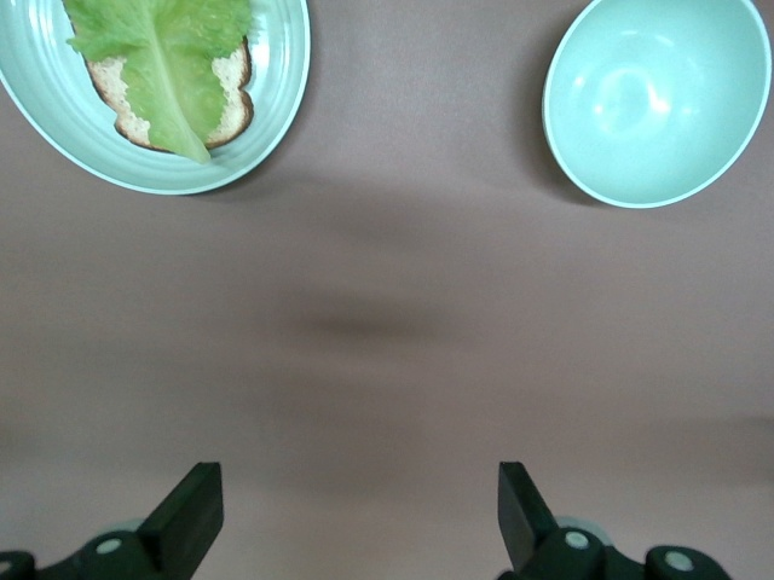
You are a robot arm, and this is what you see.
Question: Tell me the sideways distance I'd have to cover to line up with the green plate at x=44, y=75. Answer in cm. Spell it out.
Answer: Twenty-two centimetres left

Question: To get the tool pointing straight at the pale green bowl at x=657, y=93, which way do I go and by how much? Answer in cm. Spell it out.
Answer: Nineteen centimetres right, nineteen centimetres up

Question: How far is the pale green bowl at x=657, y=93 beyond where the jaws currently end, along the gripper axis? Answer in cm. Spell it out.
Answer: Seventeen centimetres

